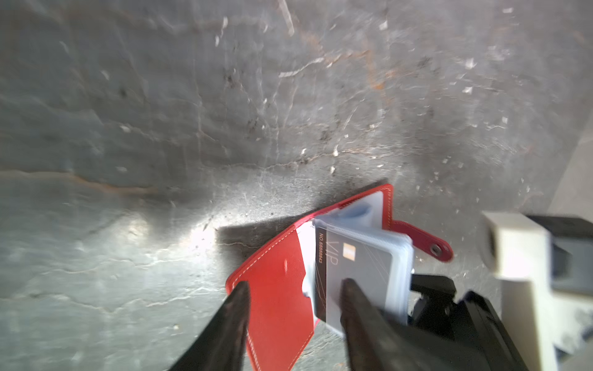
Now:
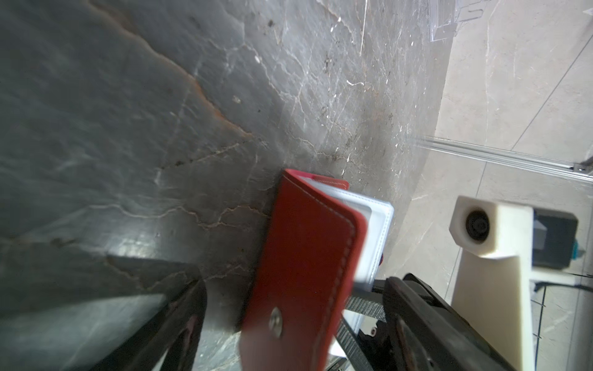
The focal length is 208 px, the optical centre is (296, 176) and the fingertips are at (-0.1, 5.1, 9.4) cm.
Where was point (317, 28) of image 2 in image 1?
[191, 54]
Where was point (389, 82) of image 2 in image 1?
[393, 22]
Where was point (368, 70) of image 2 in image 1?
[324, 38]
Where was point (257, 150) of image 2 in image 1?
[170, 197]
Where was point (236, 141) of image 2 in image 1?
[140, 198]
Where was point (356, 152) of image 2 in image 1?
[352, 139]
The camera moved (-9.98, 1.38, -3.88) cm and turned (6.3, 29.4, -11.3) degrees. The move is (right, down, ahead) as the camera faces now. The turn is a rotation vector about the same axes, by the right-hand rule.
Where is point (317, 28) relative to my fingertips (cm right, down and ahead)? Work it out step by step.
Match in image 1: (191, 54)
Lens distortion: small
Corrected for the turn = (191, 54) rotated by (-6.3, -29.4, 11.3) degrees = (54, -6)
Shift in x = 54 − 317 = -263 px
Pixels from centre = 54 − 296 = -242 px
Depth = (focal length × move right − pixels from centre × move ahead) / shift = (208 × (-9.98) − (-242) × (-3.88)) / (-263) = (-2075.84 − 938.96) / (-263) = -3014.8 / (-263) = 11.5 cm
Right of the camera ≈ 1.2 cm
Down from the camera ≈ -7.6 cm
From the fingertips = (right, down, depth) − fingertips = (1.2, -7.6, 11.5) − (-0.1, 5.1, 9.4) = (1.3, -12.7, 2.1) cm
Between the fingers? no
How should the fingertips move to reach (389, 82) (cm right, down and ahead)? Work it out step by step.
Match in image 1: (393, 22)
Lens distortion: small
Corrected for the turn = (393, 22) rotated by (-6.3, -29.4, 11.3) degrees = (299, 78)
Shift in x = 299 − 389 = -90 px
Pixels from centre = 299 − 296 = 3 px
Depth = (focal length × move right − pixels from centre × move ahead) / shift = (208 × (-9.98) − 3 × (-3.88)) / (-90) = (-2075.84 − (-11.64)) / (-90) = -2064.2 / (-90) = 22.9 cm
Right of the camera ≈ 10.3 cm
Down from the camera ≈ -9.6 cm
From the fingertips = (right, down, depth) − fingertips = (10.3, -9.6, 22.9) − (-0.1, 5.1, 9.4) = (10.4, -14.7, 13.5) cm
Between the fingers? no
